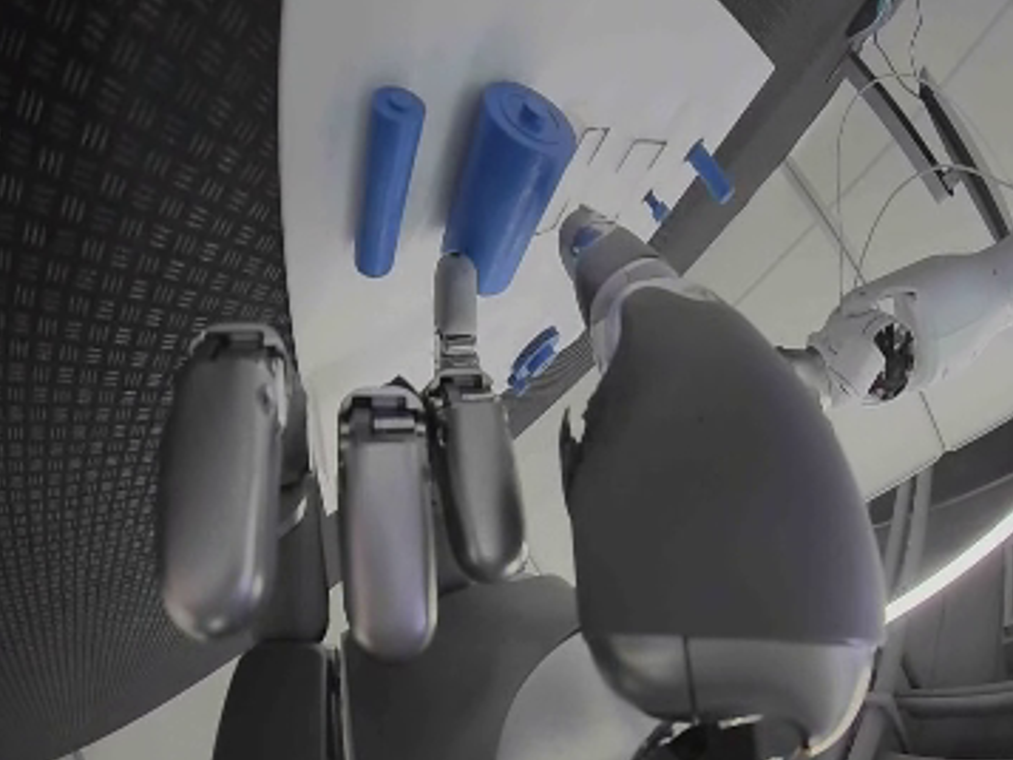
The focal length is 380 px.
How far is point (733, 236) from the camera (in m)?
1.348
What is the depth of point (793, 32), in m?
0.255
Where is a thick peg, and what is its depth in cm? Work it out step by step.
Location: (503, 182)
Edges: (460, 168), (543, 210)
Span in pixels = √((543 − 460)² + (210 − 168)²) = 93 px
Real span ≈ 3.0 cm
Depth = focal length × real span / span in pixels = 380 × 3.0 / 93 = 12.3 cm
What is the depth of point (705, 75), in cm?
20.4
